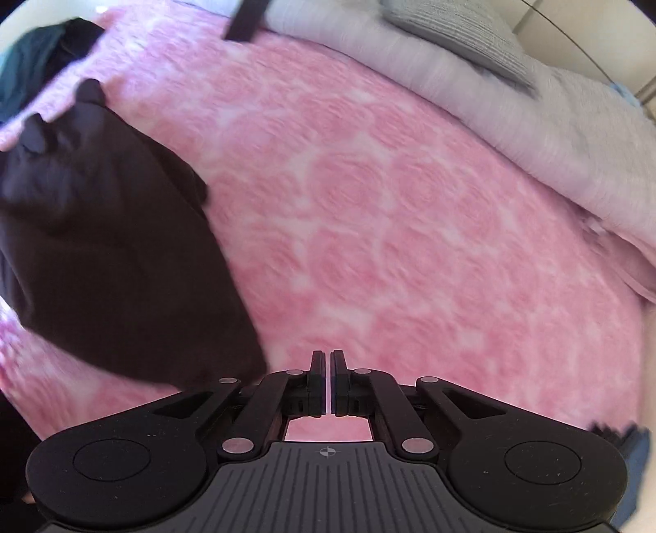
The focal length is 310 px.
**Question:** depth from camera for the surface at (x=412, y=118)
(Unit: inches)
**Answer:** about 20.1 in

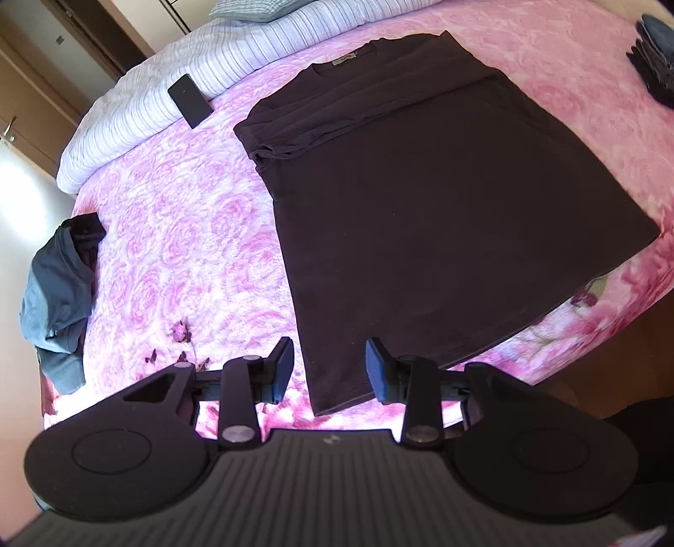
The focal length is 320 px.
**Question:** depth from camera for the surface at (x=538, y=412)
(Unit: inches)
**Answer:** about 2.4 in

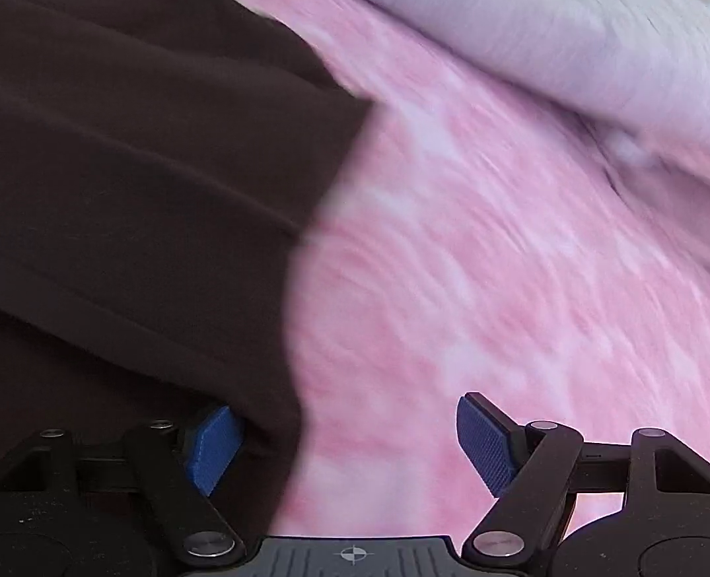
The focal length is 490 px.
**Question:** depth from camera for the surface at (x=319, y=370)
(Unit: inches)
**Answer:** about 7.5 in

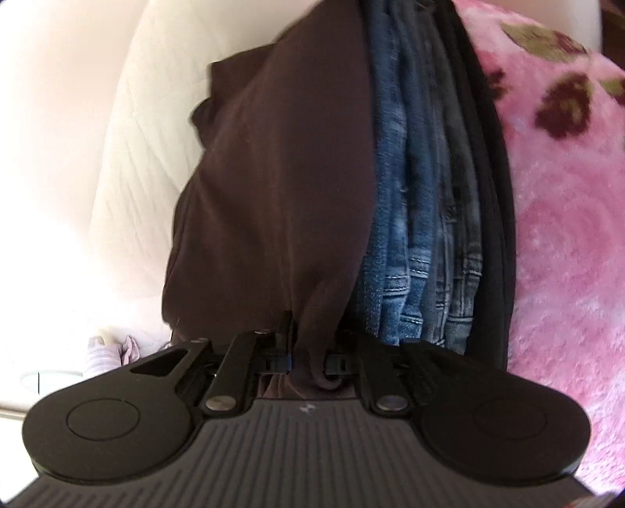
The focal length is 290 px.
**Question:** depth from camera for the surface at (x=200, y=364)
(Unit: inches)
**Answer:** about 3.2 in

